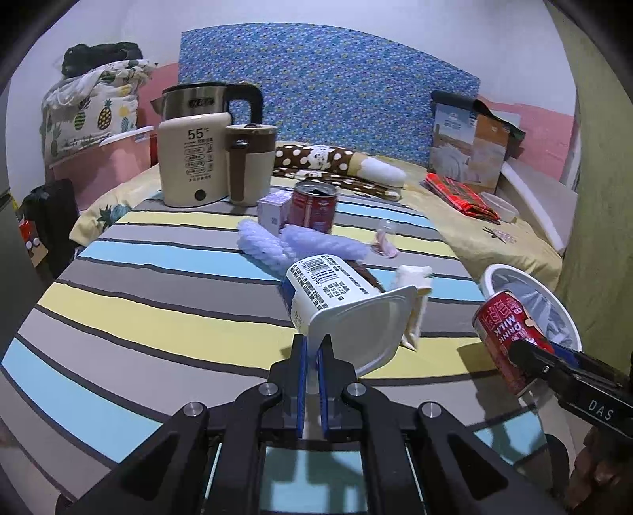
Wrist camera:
Which is at a greater distance from the camera, the point at (491,142) or the small box at (273,208)?
Answer: The point at (491,142).
Is the point at (430,183) farther from the camera than the striped tablecloth at (158,285), or is it the other way around?
Answer: The point at (430,183).
depth of the brown-lidded mug at (249,163)
(in meters)
Answer: 0.335 metres.
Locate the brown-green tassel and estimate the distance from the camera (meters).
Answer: Not in this picture.
